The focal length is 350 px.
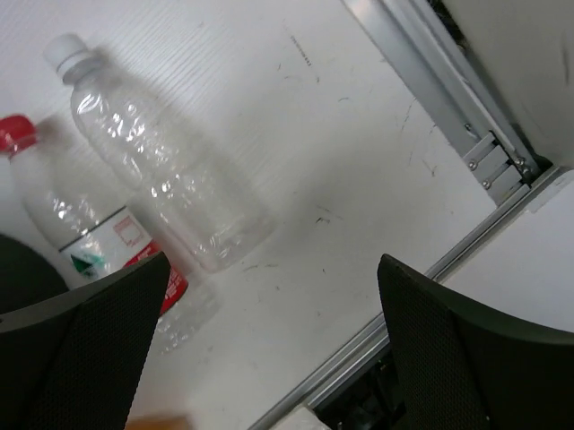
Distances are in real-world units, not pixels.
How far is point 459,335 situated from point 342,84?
285mm

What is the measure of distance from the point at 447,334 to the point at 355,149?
273 mm

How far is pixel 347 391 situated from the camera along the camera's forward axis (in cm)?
41.5

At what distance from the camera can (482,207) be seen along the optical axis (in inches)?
14.64

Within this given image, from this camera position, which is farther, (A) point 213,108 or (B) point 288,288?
(B) point 288,288

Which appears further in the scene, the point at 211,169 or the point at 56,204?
the point at 211,169

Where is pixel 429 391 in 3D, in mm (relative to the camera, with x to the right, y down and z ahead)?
(38, 47, 94)

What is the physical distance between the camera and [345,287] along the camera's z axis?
14.73 inches

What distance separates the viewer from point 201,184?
325mm

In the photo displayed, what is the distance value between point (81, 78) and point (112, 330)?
0.244 m

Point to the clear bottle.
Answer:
(170, 170)

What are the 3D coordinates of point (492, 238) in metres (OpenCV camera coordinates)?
(0.225, 0.020, 0.381)

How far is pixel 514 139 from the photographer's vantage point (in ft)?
1.246

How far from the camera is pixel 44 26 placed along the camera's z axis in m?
0.277

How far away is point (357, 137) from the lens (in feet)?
1.096

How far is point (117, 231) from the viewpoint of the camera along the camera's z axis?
0.908 feet

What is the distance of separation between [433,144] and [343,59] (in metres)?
0.122

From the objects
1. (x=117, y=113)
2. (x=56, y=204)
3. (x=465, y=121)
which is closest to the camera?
(x=56, y=204)
